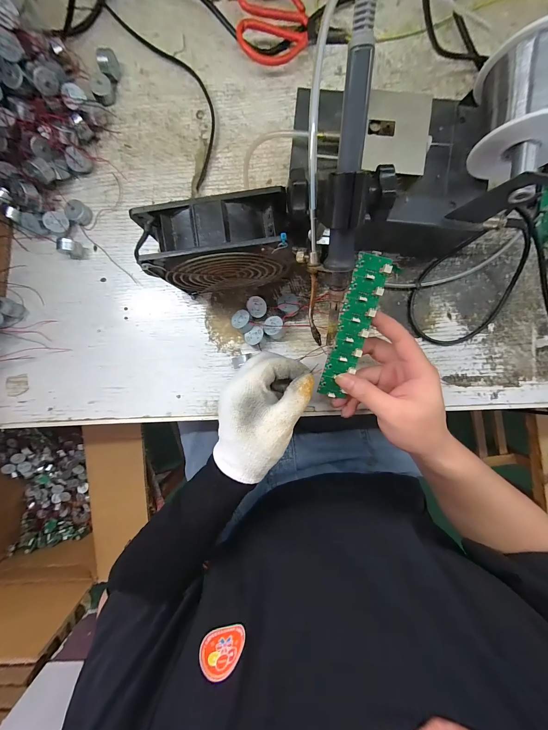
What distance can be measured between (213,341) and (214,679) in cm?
29.2

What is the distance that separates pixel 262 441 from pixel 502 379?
29.1 centimetres

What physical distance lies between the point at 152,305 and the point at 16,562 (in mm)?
702

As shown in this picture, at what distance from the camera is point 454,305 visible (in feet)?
1.023

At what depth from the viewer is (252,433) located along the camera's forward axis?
23.3 cm

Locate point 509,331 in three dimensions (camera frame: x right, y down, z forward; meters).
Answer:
(0.274, -0.038, 0.310)

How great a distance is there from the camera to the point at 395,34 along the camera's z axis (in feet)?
1.000

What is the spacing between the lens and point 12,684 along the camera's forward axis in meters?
0.836

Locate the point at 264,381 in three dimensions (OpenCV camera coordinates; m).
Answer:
(-0.009, 0.015, 0.244)

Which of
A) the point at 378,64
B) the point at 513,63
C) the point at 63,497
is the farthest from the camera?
the point at 63,497

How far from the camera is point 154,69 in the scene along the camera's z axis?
0.311 meters

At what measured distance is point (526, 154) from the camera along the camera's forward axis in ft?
0.638

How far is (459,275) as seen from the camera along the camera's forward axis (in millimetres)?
310

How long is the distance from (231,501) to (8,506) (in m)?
0.580

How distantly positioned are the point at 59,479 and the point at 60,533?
0.134 m

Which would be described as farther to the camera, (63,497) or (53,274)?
(63,497)

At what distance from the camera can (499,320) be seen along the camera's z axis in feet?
1.023

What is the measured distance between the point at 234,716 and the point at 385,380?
278mm

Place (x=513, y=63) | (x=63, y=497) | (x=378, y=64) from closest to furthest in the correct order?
1. (x=513, y=63)
2. (x=378, y=64)
3. (x=63, y=497)

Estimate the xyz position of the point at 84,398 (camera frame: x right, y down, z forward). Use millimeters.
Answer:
(-233, 41, 328)

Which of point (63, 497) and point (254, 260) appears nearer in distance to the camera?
point (254, 260)

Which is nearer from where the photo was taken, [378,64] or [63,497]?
[378,64]

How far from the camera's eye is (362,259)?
23.7 centimetres
